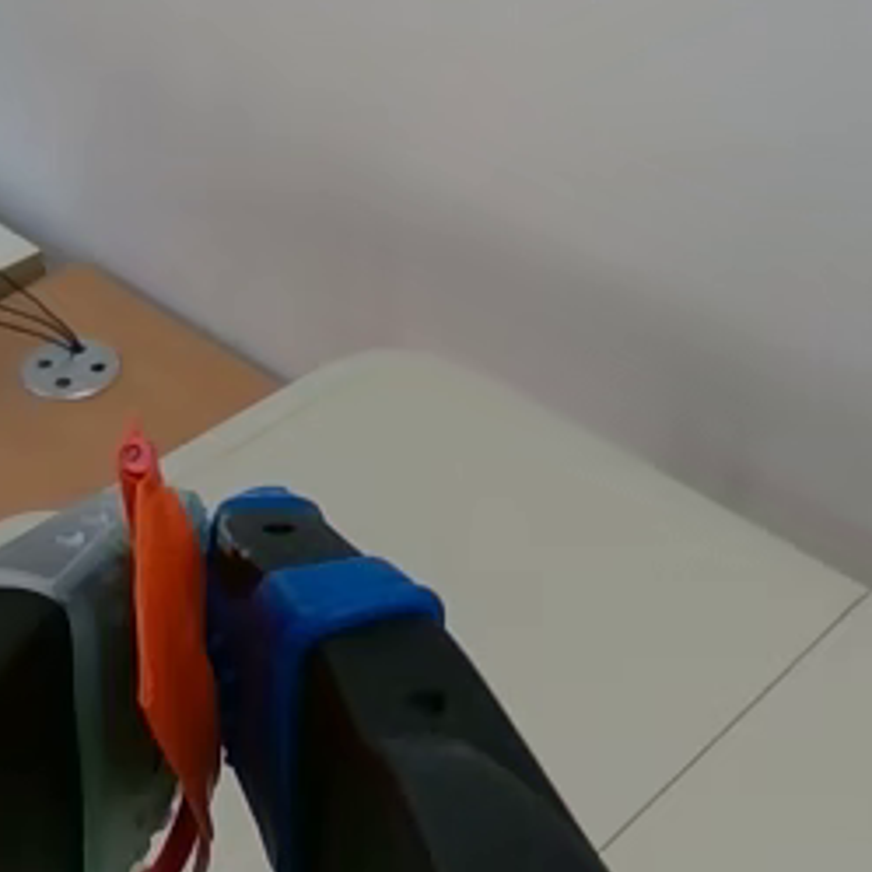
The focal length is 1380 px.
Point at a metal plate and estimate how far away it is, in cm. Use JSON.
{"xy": [57, 372], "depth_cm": 104.1}
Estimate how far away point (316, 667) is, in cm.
9.9
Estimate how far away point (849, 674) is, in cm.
53.2
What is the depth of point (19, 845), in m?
0.098
